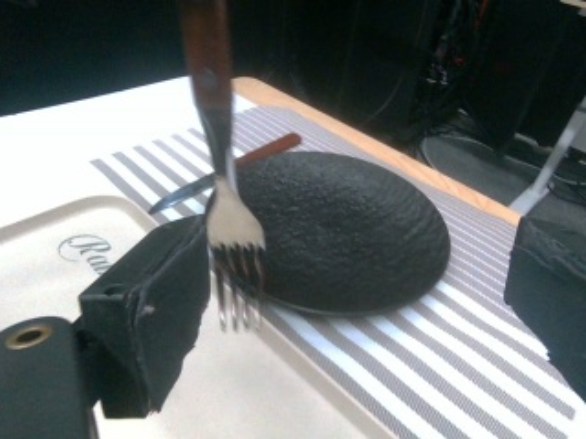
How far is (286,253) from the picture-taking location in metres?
0.325

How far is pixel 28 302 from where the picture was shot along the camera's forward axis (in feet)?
0.912

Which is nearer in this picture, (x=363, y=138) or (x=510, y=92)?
(x=363, y=138)

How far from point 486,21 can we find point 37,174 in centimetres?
196.3

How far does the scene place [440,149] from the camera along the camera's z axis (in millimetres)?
1838

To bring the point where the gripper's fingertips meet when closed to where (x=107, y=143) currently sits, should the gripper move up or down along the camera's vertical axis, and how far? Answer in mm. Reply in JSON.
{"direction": "up", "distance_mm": 89}

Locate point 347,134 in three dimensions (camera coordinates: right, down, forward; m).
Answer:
(0.076, -0.119, 0.551)

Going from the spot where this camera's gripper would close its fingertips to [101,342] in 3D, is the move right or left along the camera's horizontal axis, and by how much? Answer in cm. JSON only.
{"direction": "left", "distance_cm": 4.7}

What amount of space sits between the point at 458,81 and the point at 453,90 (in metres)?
0.047

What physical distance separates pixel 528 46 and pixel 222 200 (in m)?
1.677

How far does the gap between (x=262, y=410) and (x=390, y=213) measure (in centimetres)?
21.2

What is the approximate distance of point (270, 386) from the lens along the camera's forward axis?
0.245 metres

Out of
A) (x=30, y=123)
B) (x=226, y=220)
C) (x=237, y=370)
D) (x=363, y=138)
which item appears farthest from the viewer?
(x=363, y=138)

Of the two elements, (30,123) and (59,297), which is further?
(30,123)

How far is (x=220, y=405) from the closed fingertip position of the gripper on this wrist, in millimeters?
169

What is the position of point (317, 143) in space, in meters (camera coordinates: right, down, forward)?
(0.031, -0.094, 0.489)

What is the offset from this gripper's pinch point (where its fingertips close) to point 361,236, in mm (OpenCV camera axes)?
(45, 9, 236)

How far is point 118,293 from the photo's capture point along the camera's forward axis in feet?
0.215

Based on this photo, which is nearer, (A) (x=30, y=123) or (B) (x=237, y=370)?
(B) (x=237, y=370)

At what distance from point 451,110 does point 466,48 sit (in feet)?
0.961

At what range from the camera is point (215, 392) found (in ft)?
0.785

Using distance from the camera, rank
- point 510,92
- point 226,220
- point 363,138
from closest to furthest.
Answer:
point 226,220, point 363,138, point 510,92

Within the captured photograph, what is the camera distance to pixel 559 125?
5.470 feet

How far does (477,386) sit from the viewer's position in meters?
0.255

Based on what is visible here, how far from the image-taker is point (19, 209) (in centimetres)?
35.1

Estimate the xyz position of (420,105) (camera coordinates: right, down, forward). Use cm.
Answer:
(55.2, -49.4, 168.4)

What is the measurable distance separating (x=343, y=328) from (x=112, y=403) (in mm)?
228
